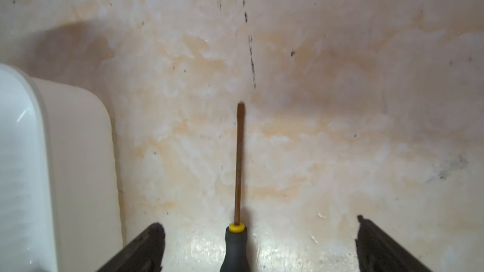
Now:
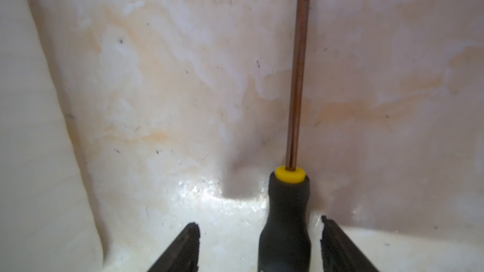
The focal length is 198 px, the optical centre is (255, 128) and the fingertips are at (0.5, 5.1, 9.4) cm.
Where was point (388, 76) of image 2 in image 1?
[282, 175]
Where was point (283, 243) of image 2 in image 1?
[231, 268]
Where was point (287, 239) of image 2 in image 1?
[233, 265]
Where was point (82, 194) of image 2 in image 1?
[120, 240]
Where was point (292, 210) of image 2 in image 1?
[237, 248]
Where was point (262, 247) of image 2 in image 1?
out of view
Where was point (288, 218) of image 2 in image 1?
[235, 253]
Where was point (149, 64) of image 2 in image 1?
[168, 165]
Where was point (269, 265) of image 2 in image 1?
out of view
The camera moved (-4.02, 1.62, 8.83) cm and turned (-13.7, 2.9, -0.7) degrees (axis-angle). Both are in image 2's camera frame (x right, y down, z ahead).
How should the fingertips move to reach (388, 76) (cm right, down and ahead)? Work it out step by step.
In image 1: (282, 175)
Lens distortion: small
Without the rotation = (282, 175) rotated by (13.7, -2.9, 0.7) degrees = (271, 127)
Disparity in x = 271 − 388 = -117 px
Pixels from centre = 271 − 255 = 16 px
Depth = (focal length × move right − pixels from centre × move ahead) ÷ disparity = (198 × (-4.02) − 16 × 8.83) ÷ (-117) = (-795.96 − 141.28) ÷ (-117) = -937.24 ÷ (-117) = 8.0 cm
Right of the camera = (x − centre x) × depth ÷ focal length = (388 − 255) × 8.0 ÷ 198 = 5.4 cm
Down from the camera = (y − centre y) × depth ÷ focal length = (76 − 128) × 8.0 ÷ 198 = -2.1 cm
From the fingertips = (right, down, depth) − fingertips = (5.4, -2.1, 8.0) − (0.5, 5.1, 9.4) = (4.9, -7.2, -1.4) cm
Would the fingertips close on that exact spot? no
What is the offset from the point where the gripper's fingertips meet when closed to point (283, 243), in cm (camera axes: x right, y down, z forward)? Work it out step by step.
In image 1: (231, 268)
Lens distortion: small
Without the rotation = (231, 268) rotated by (13.7, -2.9, 0.7) degrees = (223, 207)
Disparity in x = 223 − 283 = -60 px
Pixels from centre = 223 − 255 = -32 px
Depth = (focal length × move right − pixels from centre × move ahead) ÷ disparity = (198 × (-4.02) − (-32) × 8.83) ÷ (-60) = (-795.96 − (-282.56)) ÷ (-60) = -513.4 ÷ (-60) = 8.6 cm
Right of the camera ≈ 1.2 cm
Down from the camera ≈ 4.6 cm
From the fingertips = (right, down, depth) − fingertips = (1.2, 4.6, 8.6) − (0.5, 5.1, 9.4) = (0.7, -0.5, -0.8) cm
Would the fingertips close on that exact spot? yes
